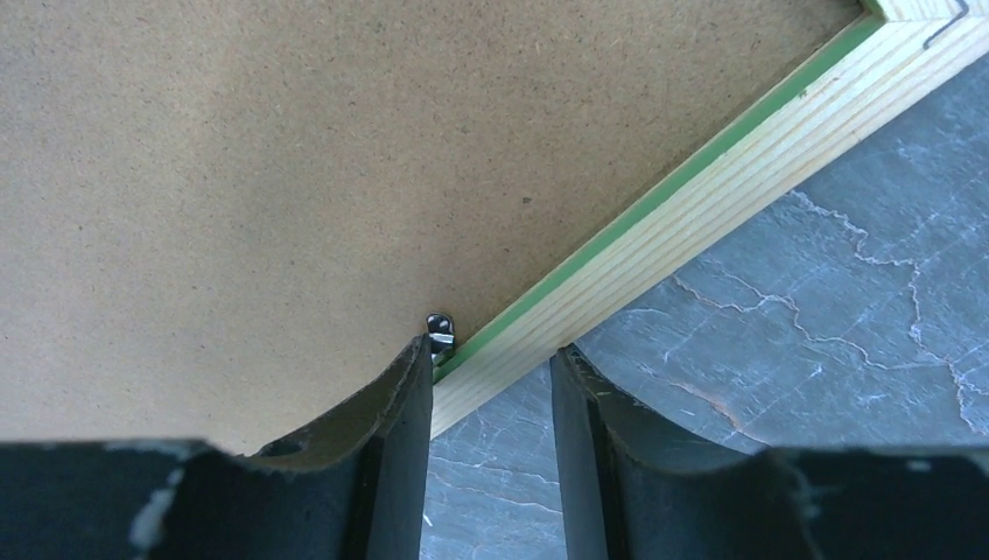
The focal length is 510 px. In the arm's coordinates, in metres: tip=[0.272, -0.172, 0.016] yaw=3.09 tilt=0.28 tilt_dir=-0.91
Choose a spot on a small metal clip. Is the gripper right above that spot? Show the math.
Small metal clip: pixel (437, 321)
Going straight down, the gripper lands at: (499, 331)
Offset right in the image ~ -0.017 m
Offset up in the image ~ 0.007 m
Image right, in the arm's axes = (cos(yaw), sin(yaw)) = (cos(3.09), sin(3.09)) = (-0.999, 0.052)
Image up, in the arm's axes = (-sin(yaw), cos(yaw)) = (-0.052, -0.999)
Move = offset right * image right + offset up * image up = -0.017 * (-0.999, 0.052) + 0.007 * (-0.052, -0.999) = (0.017, -0.008) m
New position = tip + move = (0.272, -0.172) + (0.017, -0.008) = (0.289, -0.180) m
Length of the move = sqrt(0.017**2 + (-0.008)**2) = 0.019 m
Lined up (within 0.02 m)? 0.019 < 0.02, so yes
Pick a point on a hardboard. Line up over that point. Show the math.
Hardboard: pixel (300, 172)
Going straight down, the gripper lands at: (499, 331)
Offset right in the image ~ -0.050 m
Offset up in the image ~ 0.051 m
Image right, in the arm's axes = (cos(yaw), sin(yaw)) = (cos(3.09), sin(3.09)) = (-0.999, 0.052)
Image up, in the arm's axes = (-sin(yaw), cos(yaw)) = (-0.052, -0.999)
Move = offset right * image right + offset up * image up = -0.050 * (-0.999, 0.052) + 0.051 * (-0.052, -0.999) = (0.047, -0.054) m
New position = tip + move = (0.272, -0.172) + (0.047, -0.054) = (0.319, -0.226) m
Length of the move = sqrt(0.047**2 + (-0.054)**2) = 0.072 m
Already lined up (within 0.02 m)? 0.072 >= 0.02, so no
